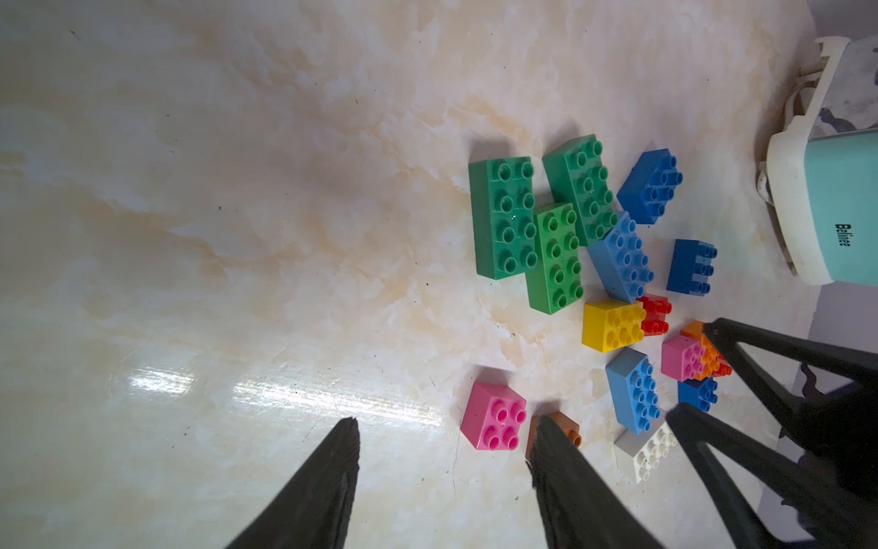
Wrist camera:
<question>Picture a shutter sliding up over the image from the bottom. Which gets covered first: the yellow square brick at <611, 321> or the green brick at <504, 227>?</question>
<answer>The yellow square brick</answer>
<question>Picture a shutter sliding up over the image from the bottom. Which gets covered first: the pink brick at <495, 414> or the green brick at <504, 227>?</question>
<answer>The pink brick</answer>
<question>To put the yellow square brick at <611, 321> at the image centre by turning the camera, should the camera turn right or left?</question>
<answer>Right</answer>
